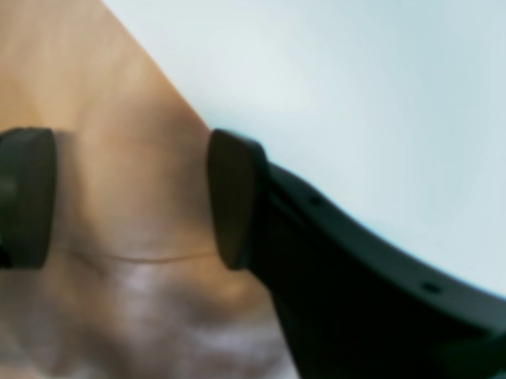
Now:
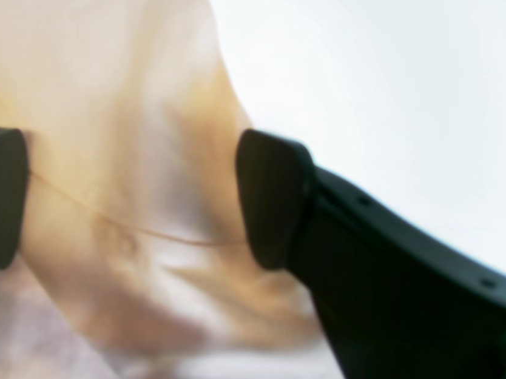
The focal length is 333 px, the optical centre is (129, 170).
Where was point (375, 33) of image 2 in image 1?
[335, 104]
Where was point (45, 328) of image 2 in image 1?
out of view
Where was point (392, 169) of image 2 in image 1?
hidden
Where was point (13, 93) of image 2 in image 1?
out of view
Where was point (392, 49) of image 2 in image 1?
[353, 120]
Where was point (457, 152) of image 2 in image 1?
[427, 226]
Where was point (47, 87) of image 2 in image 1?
hidden
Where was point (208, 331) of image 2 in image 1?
out of view
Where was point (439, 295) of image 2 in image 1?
on the gripper
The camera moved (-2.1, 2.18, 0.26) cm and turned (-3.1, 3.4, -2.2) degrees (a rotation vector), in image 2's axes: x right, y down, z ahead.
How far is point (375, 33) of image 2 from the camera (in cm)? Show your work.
Same point in image 1: (335, 104)
Lens distortion: small
Without the rotation = (335, 104) rotated by (3.1, -3.4, 2.2) degrees = (313, 95)
Parallax in x = 313 − 375 = -62 px
Pixels from centre = 313 − 129 = 184 px
Depth = (focal length × move right − pixels from centre × move ahead) ÷ parallax = (333 × (-2.1) − 184 × 0.26) ÷ (-62) = (-699.3 − 47.84) ÷ (-62) = -747.14 ÷ (-62) = 12.1 cm
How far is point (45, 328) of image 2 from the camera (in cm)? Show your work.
Same point in image 1: out of view, so can't triangulate
Depth by eye ≈ 9.8 cm
